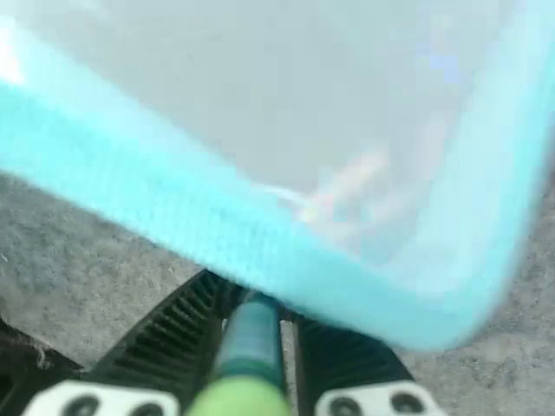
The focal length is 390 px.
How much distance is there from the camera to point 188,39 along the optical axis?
0.555 feet

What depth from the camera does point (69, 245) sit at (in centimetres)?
22.1

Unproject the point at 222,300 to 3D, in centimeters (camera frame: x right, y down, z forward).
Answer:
(-1.4, 2.7, 11.0)

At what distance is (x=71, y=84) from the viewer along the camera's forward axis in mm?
172

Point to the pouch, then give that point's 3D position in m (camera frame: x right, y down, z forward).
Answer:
(259,104), at (-0.006, -0.045, 0.179)

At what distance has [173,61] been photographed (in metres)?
0.169

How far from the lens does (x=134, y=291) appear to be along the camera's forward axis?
0.768 ft

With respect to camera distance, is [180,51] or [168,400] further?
[180,51]

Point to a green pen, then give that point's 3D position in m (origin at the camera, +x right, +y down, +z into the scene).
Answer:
(250, 352), at (-0.005, 0.032, 0.086)

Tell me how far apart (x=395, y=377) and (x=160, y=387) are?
0.048 meters

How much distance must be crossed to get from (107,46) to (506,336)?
274mm

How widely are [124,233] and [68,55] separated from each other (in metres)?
0.093

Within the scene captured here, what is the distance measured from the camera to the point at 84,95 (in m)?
0.174

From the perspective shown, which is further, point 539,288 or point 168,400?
point 539,288

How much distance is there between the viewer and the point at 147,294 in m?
0.235

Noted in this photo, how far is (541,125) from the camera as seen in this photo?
0.186m

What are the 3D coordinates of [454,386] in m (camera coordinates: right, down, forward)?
(0.122, 0.124, 0.267)

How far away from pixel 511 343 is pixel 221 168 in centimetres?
21.3

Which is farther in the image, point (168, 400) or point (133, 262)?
point (133, 262)
